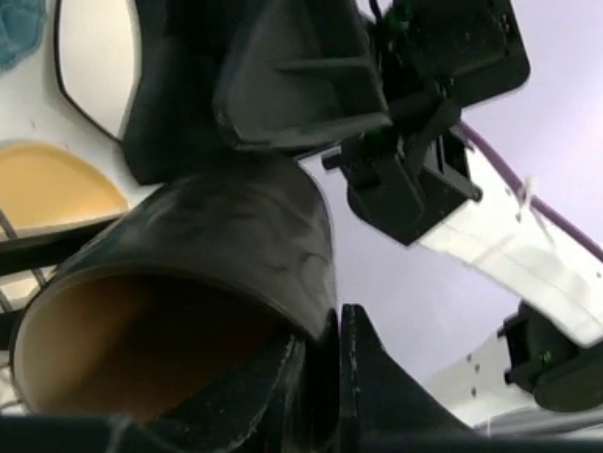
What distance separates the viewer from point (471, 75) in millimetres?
305

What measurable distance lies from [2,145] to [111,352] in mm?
391

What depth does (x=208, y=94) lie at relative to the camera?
211mm

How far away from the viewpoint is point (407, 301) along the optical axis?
920mm

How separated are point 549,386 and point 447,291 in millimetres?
432

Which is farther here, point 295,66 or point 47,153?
point 47,153

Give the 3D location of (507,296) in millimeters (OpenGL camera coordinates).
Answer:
(304, -104, -877)

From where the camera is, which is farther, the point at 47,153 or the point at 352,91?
the point at 47,153

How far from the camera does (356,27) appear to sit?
0.222 meters

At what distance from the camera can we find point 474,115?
770 mm

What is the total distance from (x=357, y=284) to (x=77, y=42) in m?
0.518

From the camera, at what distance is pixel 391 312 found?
0.938m

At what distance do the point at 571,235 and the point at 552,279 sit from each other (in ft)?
0.123

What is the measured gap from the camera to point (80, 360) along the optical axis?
15.0 centimetres

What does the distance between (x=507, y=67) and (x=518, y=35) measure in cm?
1.9

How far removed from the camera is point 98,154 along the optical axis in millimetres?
587

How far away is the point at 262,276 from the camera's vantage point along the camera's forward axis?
0.392ft

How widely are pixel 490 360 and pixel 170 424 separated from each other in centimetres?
49.8

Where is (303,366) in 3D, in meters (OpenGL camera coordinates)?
(0.000, -0.023, -0.101)

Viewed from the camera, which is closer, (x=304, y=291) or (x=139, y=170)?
(x=304, y=291)

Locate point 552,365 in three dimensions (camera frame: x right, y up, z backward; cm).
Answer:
(19.9, -11.0, -46.5)

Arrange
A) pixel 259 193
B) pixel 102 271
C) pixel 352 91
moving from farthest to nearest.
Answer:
1. pixel 352 91
2. pixel 259 193
3. pixel 102 271

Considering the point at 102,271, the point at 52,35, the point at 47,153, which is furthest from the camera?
the point at 52,35
